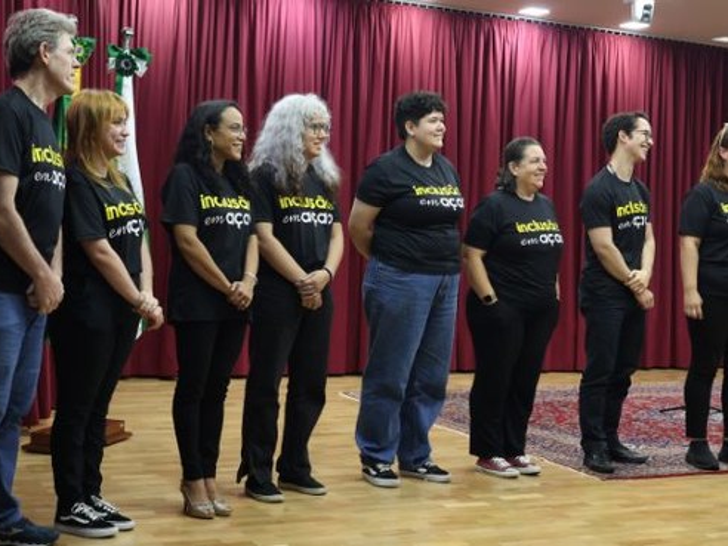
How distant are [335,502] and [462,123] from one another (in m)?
4.82

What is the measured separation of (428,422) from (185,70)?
151 inches

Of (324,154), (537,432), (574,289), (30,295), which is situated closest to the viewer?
(30,295)

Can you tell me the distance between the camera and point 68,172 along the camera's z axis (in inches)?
139

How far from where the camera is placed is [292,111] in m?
4.14

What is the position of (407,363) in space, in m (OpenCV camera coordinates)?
(0.16, 0.33, 4.44)

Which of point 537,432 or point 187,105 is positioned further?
point 187,105

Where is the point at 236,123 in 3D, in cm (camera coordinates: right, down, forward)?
(-41, -48, 387)

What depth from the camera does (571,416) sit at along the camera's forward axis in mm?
6416

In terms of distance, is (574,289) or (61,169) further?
(574,289)

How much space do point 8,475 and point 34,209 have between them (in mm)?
791

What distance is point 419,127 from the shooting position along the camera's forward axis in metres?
4.43

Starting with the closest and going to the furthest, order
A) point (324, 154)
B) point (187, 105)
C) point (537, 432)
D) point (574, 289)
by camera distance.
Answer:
point (324, 154) → point (537, 432) → point (187, 105) → point (574, 289)

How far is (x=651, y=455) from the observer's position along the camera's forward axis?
17.3ft

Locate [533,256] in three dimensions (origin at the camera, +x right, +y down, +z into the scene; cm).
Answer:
(65, -6, 463)

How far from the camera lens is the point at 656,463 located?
16.6 ft

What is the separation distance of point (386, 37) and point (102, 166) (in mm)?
4985

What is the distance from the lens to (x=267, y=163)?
162 inches

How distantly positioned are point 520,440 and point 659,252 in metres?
4.97

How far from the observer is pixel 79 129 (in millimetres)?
3555

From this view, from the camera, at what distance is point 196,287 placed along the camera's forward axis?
378 centimetres

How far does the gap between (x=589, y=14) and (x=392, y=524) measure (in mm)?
5446

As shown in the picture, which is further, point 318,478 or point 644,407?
point 644,407
